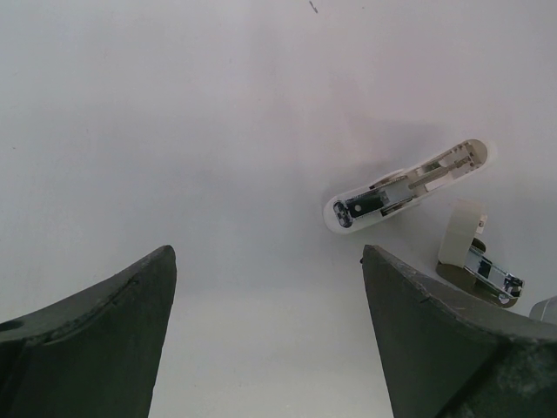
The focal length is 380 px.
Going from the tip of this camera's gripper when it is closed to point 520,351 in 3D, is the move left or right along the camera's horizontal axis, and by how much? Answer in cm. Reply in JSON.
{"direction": "right", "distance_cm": 4.0}

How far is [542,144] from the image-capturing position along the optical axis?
32.0 centimetres

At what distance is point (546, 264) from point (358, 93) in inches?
7.66

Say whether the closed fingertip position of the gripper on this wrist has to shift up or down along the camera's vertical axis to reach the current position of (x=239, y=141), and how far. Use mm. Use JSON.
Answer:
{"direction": "up", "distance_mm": 66}

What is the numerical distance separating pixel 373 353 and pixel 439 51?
0.26 meters

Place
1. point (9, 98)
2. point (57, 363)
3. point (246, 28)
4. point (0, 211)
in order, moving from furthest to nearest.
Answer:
point (246, 28) → point (9, 98) → point (0, 211) → point (57, 363)

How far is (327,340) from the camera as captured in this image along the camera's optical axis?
0.773 feet

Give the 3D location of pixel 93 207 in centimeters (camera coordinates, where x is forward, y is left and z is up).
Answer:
(22.9, 11.4, 0.1)

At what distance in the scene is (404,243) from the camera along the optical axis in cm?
26.6

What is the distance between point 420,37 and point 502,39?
8.6cm

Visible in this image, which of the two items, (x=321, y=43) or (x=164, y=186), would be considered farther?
(x=321, y=43)

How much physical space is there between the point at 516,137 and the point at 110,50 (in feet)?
1.08

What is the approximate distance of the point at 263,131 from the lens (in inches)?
10.58

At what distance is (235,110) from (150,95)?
5.9 centimetres

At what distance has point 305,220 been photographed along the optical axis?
256 mm

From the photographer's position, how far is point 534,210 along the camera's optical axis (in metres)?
0.30

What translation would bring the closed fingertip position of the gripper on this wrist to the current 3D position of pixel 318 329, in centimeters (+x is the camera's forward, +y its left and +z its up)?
(8.7, -2.9, -5.7)

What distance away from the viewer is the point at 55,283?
0.698 feet

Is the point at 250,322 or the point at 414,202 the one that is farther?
the point at 414,202

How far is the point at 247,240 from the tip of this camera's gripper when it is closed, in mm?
95

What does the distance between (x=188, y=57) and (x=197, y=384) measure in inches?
8.67

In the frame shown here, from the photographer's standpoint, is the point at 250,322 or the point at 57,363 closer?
the point at 57,363

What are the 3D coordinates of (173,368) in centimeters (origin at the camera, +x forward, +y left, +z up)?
(21.3, 6.0, -9.2)

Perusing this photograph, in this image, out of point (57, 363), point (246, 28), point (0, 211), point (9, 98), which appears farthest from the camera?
point (246, 28)

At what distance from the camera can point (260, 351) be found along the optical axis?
0.740 ft

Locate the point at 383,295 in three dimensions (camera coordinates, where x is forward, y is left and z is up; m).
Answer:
(0.123, -0.034, -0.028)

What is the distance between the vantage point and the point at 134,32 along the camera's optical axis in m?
0.27
